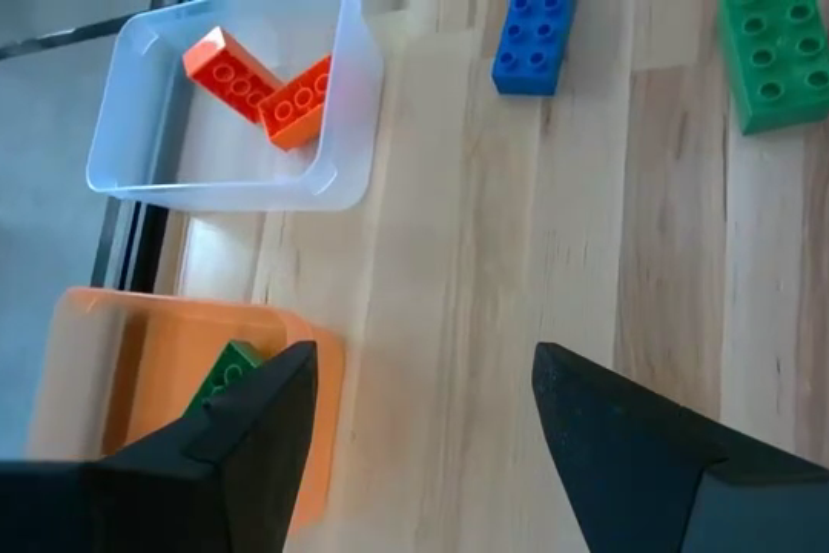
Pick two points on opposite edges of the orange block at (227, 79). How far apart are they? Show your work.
True span ~ 3.7 cm
Edge pixels: (215, 96), (247, 51)
Span in the image = sqrt((247 - 215)**2 + (96 - 51)**2) = 55 px
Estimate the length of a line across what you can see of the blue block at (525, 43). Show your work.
True span ~ 3.4 cm
Edge pixels: (501, 38), (564, 53)
Span in the image = sqrt((564 - 501)**2 + (53 - 38)**2) = 65 px
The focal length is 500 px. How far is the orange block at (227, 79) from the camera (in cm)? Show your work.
Distance from the camera = focal length * true span / span in the image = 500 * 3.7 / 55 = 33.6 cm
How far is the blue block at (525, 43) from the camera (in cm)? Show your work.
Distance from the camera = focal length * true span / span in the image = 500 * 3.4 / 65 = 26.2 cm
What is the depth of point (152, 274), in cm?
36.9
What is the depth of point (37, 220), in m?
1.89
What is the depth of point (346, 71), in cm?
26.4
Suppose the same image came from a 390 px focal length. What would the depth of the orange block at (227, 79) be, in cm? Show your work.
Distance from the camera = focal length * true span / span in the image = 390 * 3.7 / 55 = 26.2 cm
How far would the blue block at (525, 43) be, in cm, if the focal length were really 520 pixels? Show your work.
Distance from the camera = focal length * true span / span in the image = 520 * 3.4 / 65 = 27.2 cm
